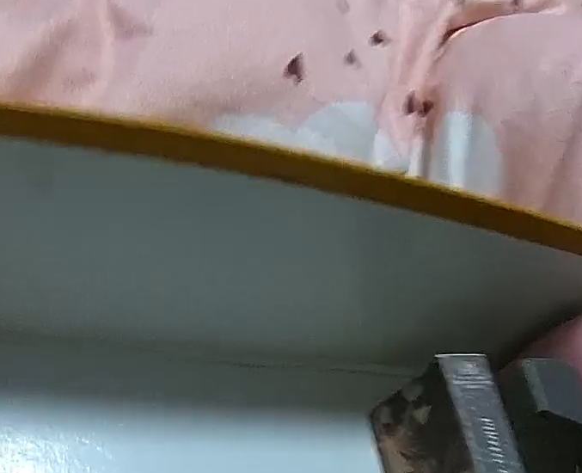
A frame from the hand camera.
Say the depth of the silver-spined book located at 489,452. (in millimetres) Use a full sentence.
Along the camera's viewing axis, the silver-spined book located at 489,452 is 211 millimetres out.
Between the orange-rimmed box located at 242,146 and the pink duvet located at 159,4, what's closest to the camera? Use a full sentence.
In this photo, of the orange-rimmed box located at 242,146 and the pink duvet located at 159,4, the one closer to the camera is the orange-rimmed box.
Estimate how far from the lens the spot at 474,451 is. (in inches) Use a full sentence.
The distance from the camera to the spot at 474,451 is 8.3 inches.
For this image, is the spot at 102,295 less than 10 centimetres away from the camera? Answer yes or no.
No.
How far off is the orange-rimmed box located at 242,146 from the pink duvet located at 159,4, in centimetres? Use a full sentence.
The distance of the pink duvet located at 159,4 from the orange-rimmed box located at 242,146 is about 15.5 centimetres.
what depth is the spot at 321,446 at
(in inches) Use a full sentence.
Seen from the camera, the spot at 321,446 lies at a depth of 9.7 inches.
